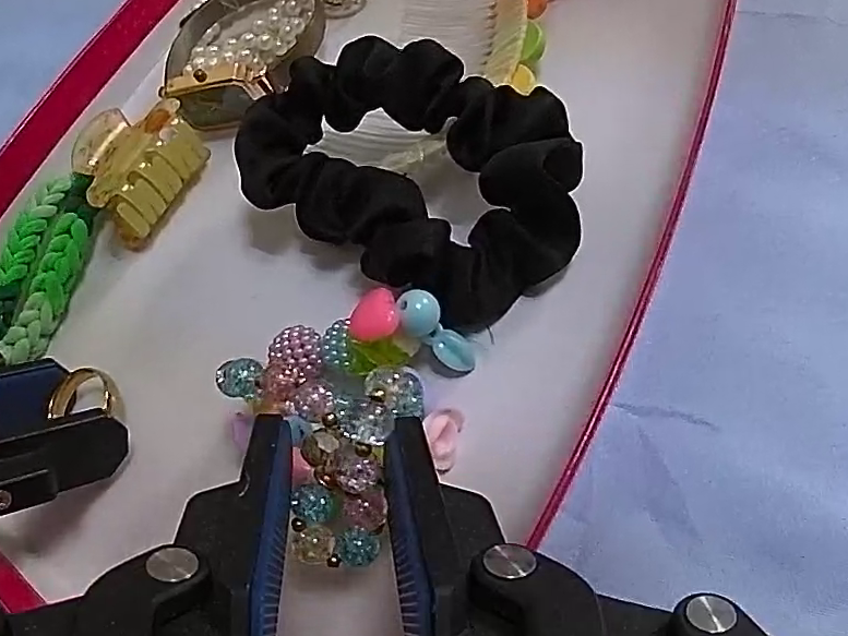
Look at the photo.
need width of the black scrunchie Around 5.1 centimeters, I'd say.
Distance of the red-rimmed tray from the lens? About 17.0 centimeters from the camera.
